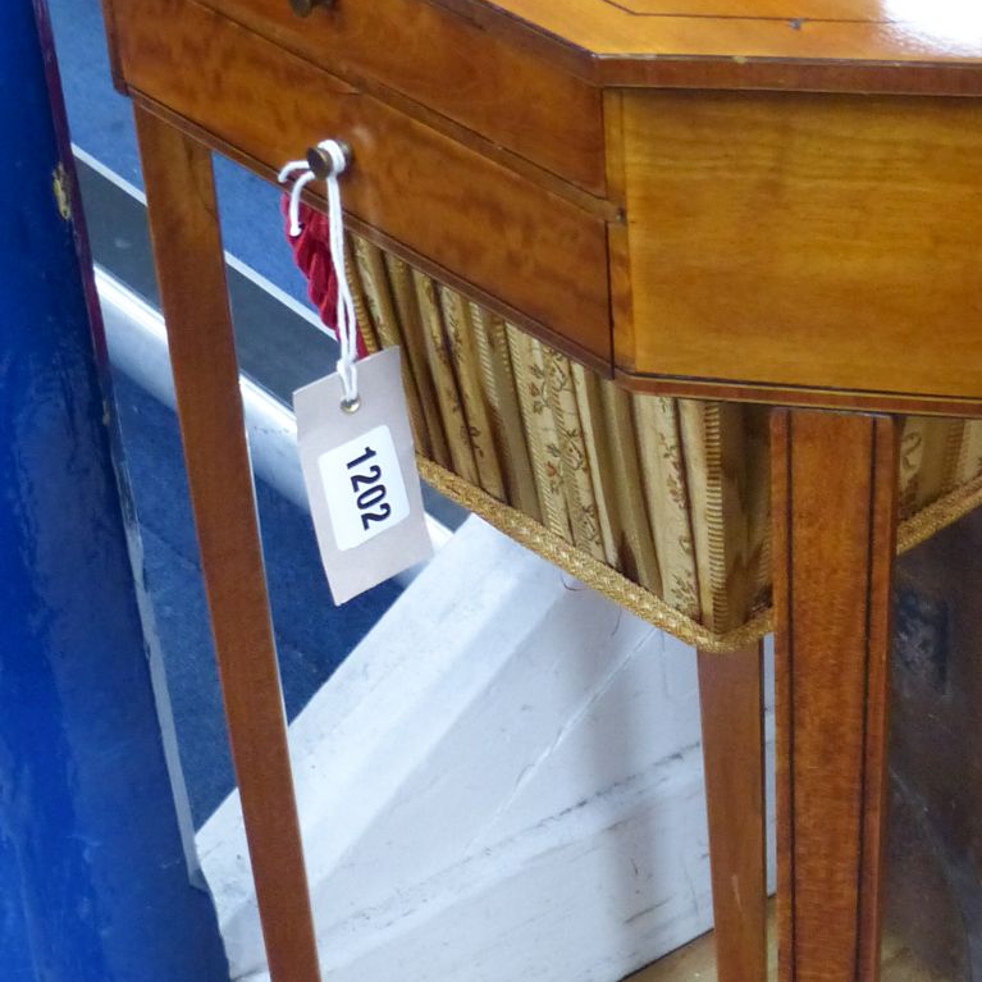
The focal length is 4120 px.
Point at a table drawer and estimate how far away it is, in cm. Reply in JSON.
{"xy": [347, 16], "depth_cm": 132.3}
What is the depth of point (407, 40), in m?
1.306
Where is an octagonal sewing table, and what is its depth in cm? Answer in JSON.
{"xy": [798, 101], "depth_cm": 124.0}
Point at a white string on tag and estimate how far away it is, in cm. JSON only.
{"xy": [345, 304], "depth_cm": 140.5}
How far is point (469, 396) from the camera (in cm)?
153.2
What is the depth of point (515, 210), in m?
1.308
